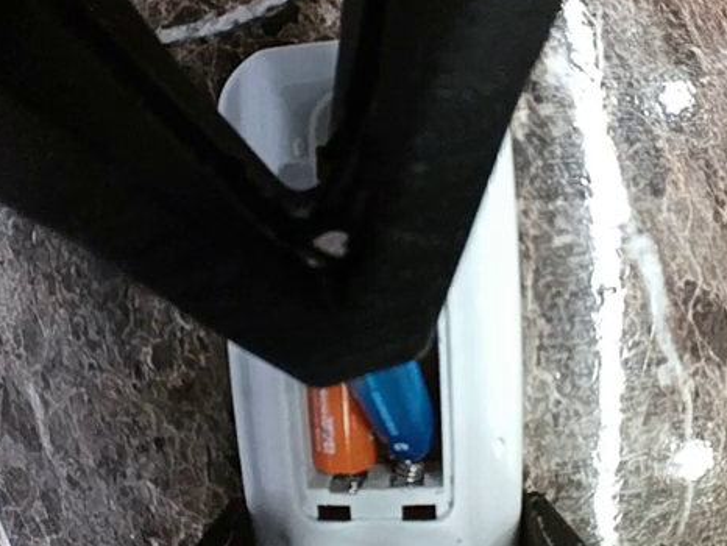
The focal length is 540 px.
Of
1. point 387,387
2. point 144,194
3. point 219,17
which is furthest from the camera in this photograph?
point 219,17

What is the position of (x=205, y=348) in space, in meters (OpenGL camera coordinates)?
(-0.031, -0.015, -0.103)

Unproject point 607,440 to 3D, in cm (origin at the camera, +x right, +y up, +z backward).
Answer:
(4.8, -3.4, -9.5)

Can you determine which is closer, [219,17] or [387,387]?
[387,387]

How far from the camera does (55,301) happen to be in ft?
0.349

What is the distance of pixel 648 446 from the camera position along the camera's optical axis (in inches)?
3.71

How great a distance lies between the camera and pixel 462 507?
79mm

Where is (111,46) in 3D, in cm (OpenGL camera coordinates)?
(-2.5, 2.1, -4.4)

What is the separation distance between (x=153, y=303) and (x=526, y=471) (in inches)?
3.22

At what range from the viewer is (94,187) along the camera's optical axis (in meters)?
0.033

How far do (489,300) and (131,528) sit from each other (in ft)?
0.311

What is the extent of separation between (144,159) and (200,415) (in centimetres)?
7.9

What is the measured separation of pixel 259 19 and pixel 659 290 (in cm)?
9.7

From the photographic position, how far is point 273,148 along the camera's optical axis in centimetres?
8.1

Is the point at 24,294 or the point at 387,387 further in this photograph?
the point at 24,294

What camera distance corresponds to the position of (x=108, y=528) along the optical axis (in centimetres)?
10.7

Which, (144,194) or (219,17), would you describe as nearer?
(144,194)

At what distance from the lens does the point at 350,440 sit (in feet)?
0.266

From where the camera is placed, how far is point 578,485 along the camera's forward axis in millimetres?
96

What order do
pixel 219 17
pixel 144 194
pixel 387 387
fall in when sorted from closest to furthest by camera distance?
pixel 144 194 < pixel 387 387 < pixel 219 17

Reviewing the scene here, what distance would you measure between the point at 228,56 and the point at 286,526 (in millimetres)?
89

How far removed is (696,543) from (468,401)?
0.073 meters

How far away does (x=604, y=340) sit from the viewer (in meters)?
0.095
